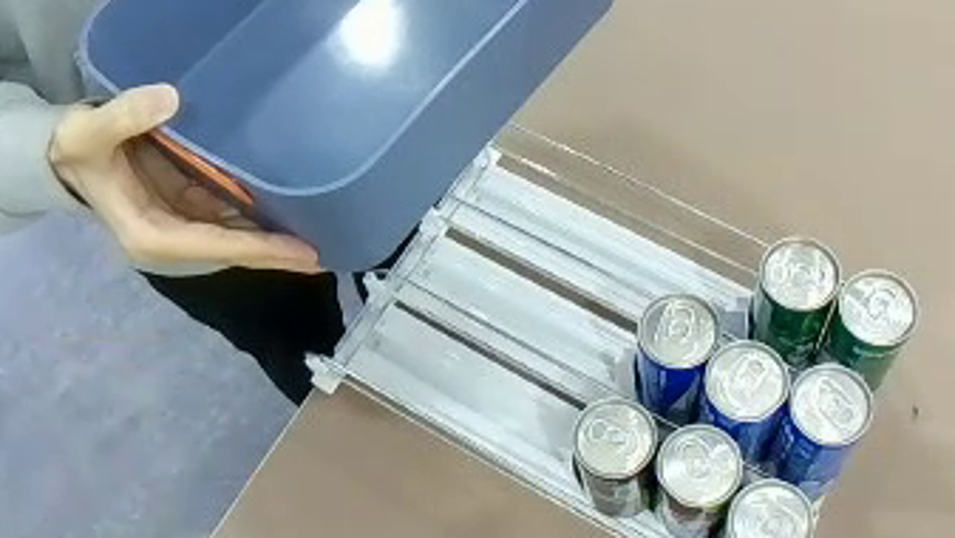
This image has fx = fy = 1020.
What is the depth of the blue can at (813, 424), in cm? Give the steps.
Real size ≈ 4.5 cm
Edges: (789, 412), (855, 445)
Apparent size = √((855 − 789)² + (445 − 412)²) = 74 px
Depth = focal length × real size ÷ apparent size = 1020 × 4.5 ÷ 74 = 62.0 cm
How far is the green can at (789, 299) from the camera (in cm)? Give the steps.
Real size ≈ 4.9 cm
Edges: (757, 290), (830, 311)
Apparent size = √((830 − 757)² + (311 − 290)²) = 76 px
Depth = focal length × real size ÷ apparent size = 1020 × 4.9 ÷ 76 = 65.8 cm
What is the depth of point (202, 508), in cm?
165.2
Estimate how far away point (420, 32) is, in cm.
60.5
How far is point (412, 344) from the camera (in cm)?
77.6
